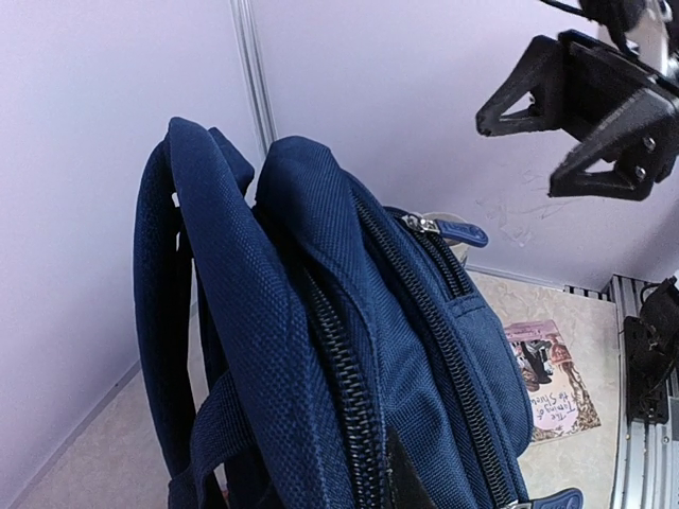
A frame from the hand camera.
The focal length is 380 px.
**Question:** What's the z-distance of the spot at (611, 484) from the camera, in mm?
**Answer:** 306 mm

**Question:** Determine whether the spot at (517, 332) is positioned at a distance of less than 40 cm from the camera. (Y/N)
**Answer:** N

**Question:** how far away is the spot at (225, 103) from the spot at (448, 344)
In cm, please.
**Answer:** 67.4 cm

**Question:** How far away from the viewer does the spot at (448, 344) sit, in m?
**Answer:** 0.118 m

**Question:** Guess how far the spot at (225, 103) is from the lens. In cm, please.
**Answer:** 65.4 cm

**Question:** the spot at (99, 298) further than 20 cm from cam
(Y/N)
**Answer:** Y

